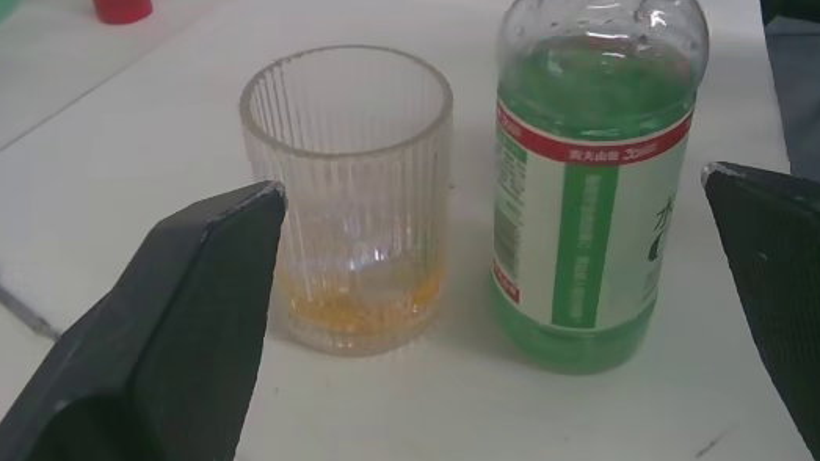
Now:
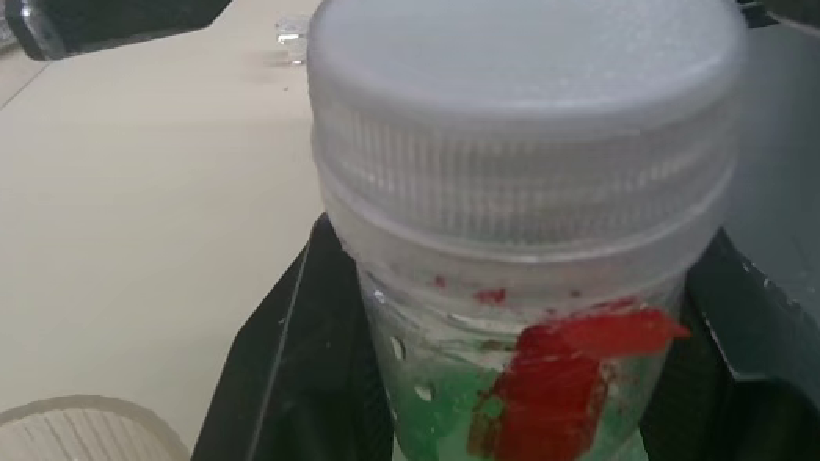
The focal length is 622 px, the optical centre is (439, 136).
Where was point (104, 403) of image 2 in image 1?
[397, 59]
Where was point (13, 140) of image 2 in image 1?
out of view
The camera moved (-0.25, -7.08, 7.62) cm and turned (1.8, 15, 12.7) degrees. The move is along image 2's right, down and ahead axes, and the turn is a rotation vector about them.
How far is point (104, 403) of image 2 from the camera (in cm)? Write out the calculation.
In image 1: (397, 59)
Lens distortion: small
Corrected for the turn = (397, 59) rotated by (-1.8, -15, -12.7) degrees = (213, 105)
Shift in y = 105 − 403 = -298 px
Pixels from centre = 105 − 136 = -31 px
Depth = (focal length × move down − pixels from centre × move ahead) ÷ shift = (622 × (-7.08) − (-31) × 7.62) ÷ (-298) = (-4403.76 − (-236.22)) ÷ (-298) = -4167.54 ÷ (-298) = 14.0 cm
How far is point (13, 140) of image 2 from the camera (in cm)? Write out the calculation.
In image 1: out of view, so can't triangulate
Depth ≈ 37.6 cm
